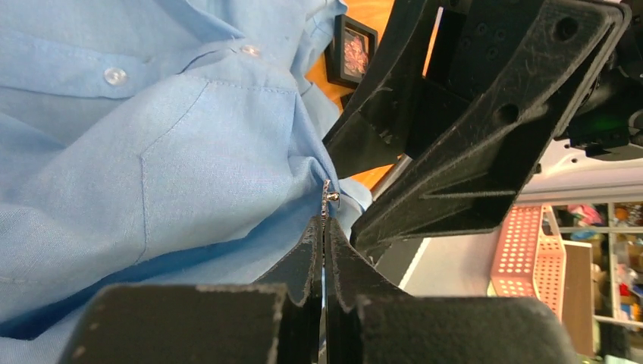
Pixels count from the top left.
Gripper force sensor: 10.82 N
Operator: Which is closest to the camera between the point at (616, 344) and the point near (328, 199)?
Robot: the point near (328, 199)
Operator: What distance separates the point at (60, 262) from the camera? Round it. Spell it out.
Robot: twelve centimetres
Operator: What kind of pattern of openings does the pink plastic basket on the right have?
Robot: A grid of small holes
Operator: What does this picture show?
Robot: It shows a black robotic gripper close to a light blue buttoned garment, with a pink basket and cluttered shelves in the background.
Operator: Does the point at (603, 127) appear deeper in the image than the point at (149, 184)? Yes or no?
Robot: yes
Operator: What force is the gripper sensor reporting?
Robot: The gripper force sensor reads 10.82 N.
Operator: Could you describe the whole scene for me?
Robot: A light blue buttoned garment fills the upper left, with black gripper parts reaching in from the right and the bottom. A small shiny metallic item sits at the edge of the fabric near the gripper. Behind it are an orange-brown surface with a dark-framed item, a pink plastic basket and shelves filled with assorted colourful things.
